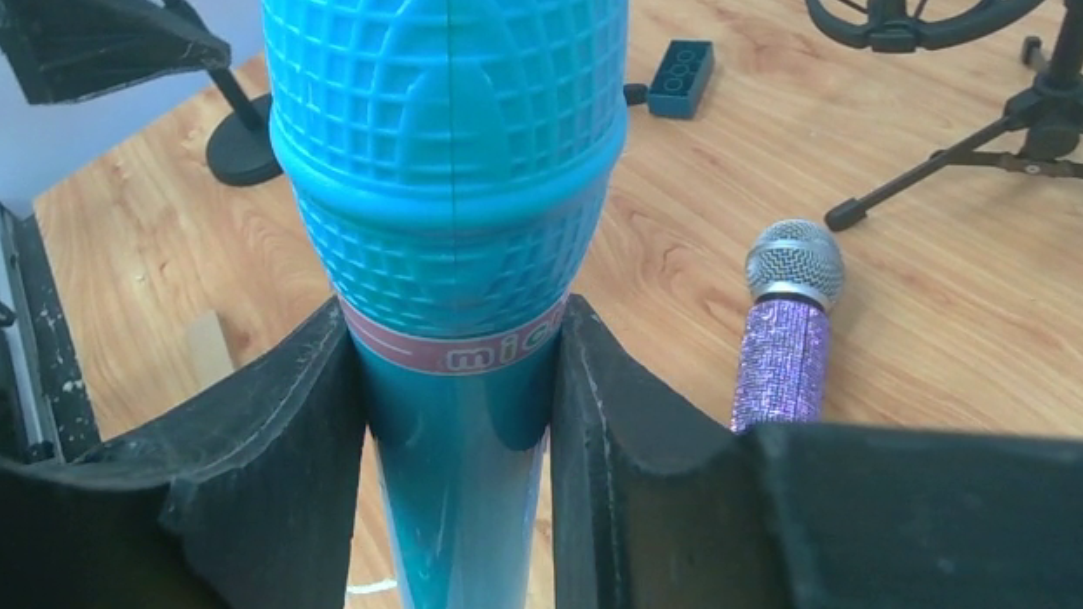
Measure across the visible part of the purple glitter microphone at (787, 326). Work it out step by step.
Real size ≈ 3.8 cm
Edges: (748, 323), (829, 331)
Size in pixels = √((829 − 748)² + (331 − 323)²) = 81 px
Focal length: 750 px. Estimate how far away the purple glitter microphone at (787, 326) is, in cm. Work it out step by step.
Distance = focal length × real size / size in pixels = 750 × 3.8 / 81 = 35.2 cm
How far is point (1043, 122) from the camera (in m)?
0.377
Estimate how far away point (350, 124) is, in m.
0.077
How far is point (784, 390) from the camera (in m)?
0.353
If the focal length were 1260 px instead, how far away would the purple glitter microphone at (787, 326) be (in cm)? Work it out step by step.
Distance = focal length × real size / size in pixels = 1260 × 3.8 / 81 = 59.1 cm
